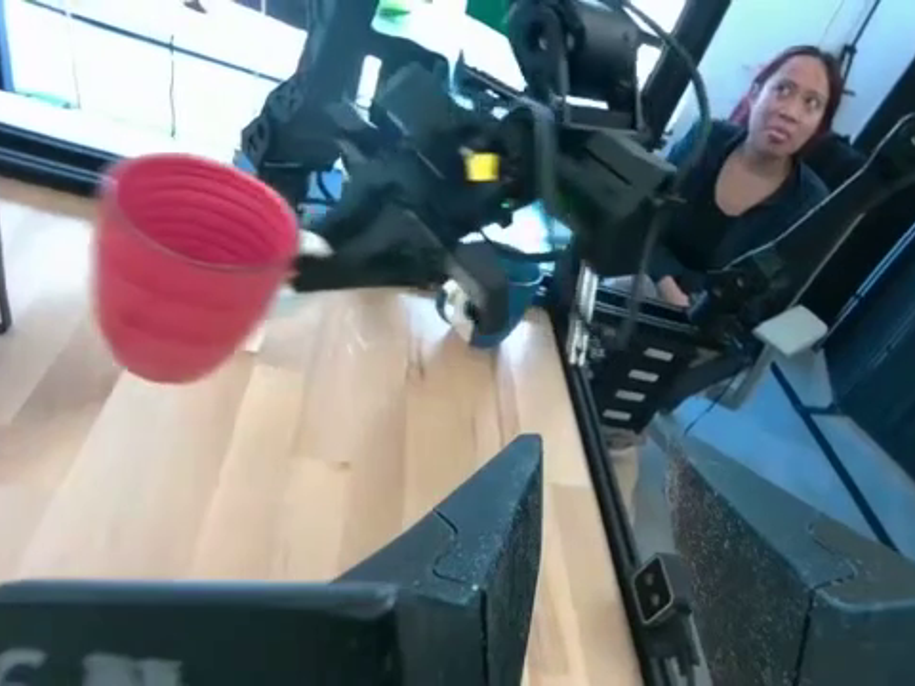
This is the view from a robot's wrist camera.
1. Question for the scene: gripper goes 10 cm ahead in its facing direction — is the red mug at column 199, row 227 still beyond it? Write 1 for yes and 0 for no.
1
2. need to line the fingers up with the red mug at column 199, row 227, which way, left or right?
left
